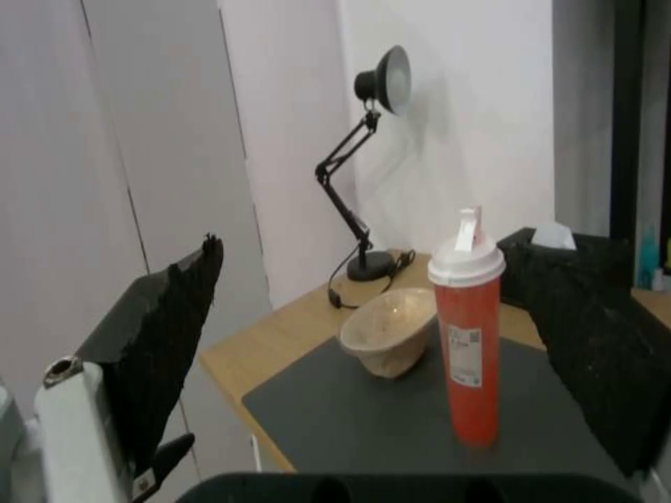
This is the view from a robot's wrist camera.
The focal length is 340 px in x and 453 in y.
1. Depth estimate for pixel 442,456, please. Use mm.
433 millimeters
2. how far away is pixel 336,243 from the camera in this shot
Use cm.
138.2 centimeters
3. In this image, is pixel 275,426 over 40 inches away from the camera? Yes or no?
no
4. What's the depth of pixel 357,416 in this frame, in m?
0.523 meters
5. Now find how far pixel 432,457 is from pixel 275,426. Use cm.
24.5 centimeters
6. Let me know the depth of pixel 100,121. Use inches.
39.9 inches
